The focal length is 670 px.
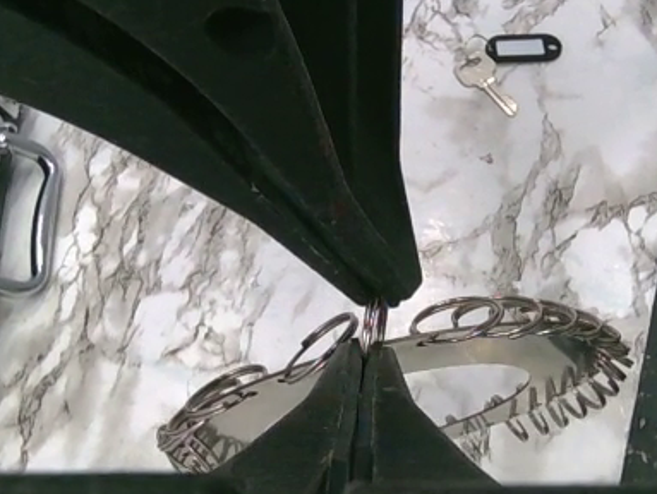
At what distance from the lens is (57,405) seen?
0.376 meters

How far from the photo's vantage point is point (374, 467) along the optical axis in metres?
0.081

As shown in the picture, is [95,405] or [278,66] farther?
[95,405]

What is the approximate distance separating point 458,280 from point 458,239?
1.00 inches

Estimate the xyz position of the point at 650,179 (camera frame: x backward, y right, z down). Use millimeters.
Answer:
(-372, 186, -39)

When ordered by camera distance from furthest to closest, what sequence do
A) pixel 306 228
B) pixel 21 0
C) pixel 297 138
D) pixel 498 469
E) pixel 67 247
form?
pixel 67 247
pixel 498 469
pixel 306 228
pixel 297 138
pixel 21 0

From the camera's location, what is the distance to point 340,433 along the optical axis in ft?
0.310

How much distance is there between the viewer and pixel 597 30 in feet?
1.399

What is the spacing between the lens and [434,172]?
400mm

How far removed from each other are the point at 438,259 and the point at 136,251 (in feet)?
0.588

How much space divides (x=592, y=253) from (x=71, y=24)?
329 millimetres

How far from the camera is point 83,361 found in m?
0.385

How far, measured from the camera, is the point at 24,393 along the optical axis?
0.383 m

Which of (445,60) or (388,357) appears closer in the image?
(388,357)

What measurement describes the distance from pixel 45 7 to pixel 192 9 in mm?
16

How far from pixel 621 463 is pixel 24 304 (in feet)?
1.120

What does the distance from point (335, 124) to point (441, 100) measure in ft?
1.042

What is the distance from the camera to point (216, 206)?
1.364 ft

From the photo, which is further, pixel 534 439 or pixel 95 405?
pixel 95 405

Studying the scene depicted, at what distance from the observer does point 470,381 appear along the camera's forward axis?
339 mm

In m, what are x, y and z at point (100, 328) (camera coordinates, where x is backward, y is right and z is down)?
(-0.393, -0.128, 0.047)

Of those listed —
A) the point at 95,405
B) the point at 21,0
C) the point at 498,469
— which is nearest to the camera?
the point at 21,0

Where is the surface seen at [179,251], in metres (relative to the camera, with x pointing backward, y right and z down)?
(-0.407, -0.087, 0.003)
